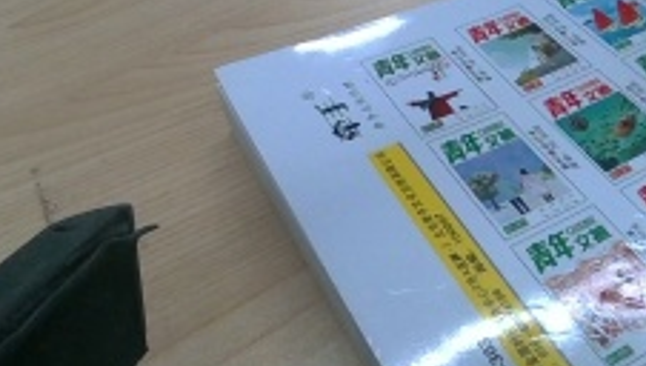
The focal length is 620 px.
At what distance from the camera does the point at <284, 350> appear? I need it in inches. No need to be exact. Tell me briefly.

The distance from the camera to the point at <284, 350> is 6 in.

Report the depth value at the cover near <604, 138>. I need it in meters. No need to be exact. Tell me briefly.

Seen from the camera, the cover near <604, 138> lies at a depth of 0.16 m.

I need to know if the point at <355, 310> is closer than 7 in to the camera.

Yes

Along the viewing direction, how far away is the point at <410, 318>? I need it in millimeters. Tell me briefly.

The distance from the camera to the point at <410, 318> is 131 mm.

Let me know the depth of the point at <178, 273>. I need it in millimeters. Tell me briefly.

The depth of the point at <178, 273> is 169 mm.

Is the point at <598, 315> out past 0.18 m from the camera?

No

